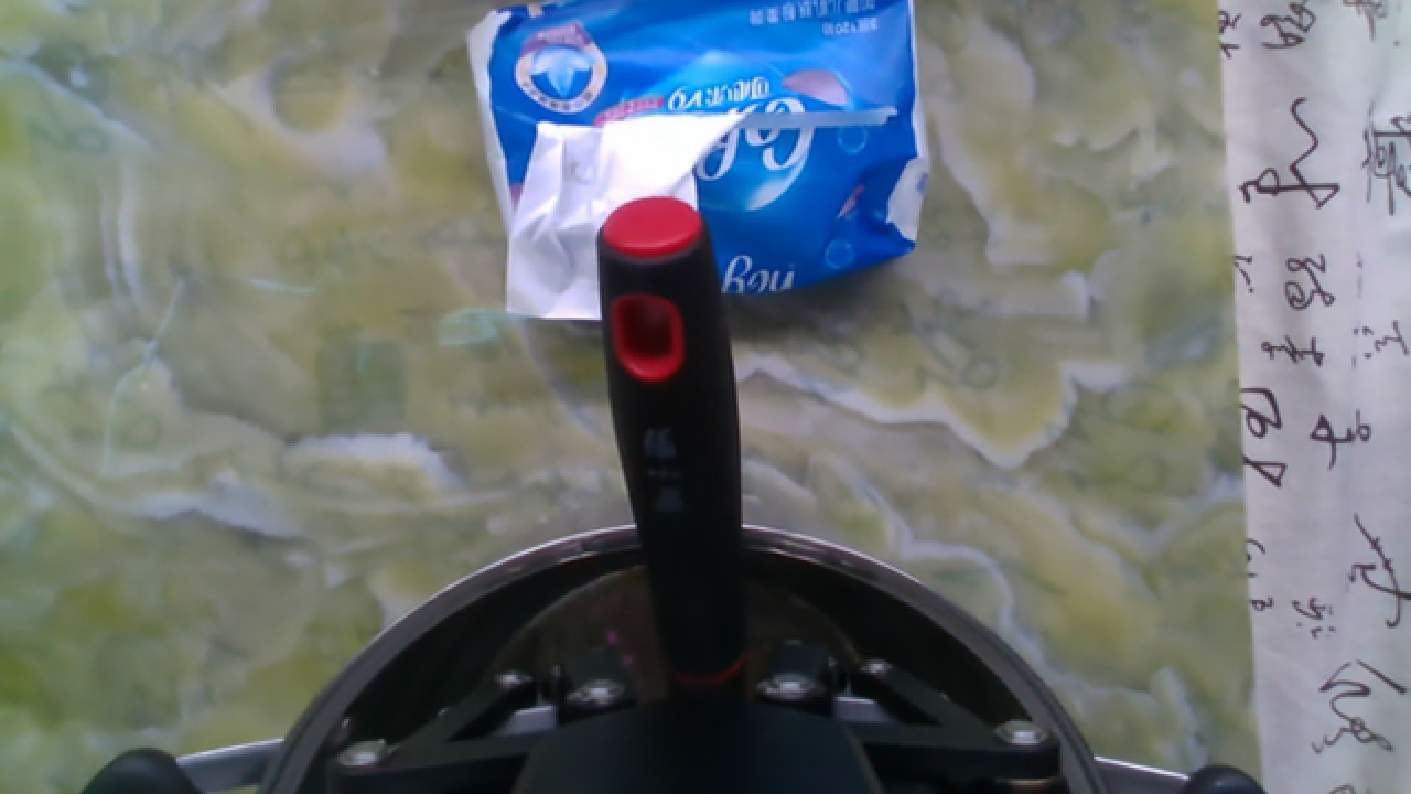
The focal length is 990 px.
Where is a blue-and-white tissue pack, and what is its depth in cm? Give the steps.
Location: (733, 106)
Edge pixels: (491, 169), (923, 121)
Apparent span = sqrt((923 - 491)^2 + (169 - 121)^2) = 435 px
Actual span: about 14.3 cm
Depth = focal length * actual span / apparent span = 990 * 14.3 / 435 = 32.5 cm
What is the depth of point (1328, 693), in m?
0.39
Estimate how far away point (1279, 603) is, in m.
0.39
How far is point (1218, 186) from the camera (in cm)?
37.9
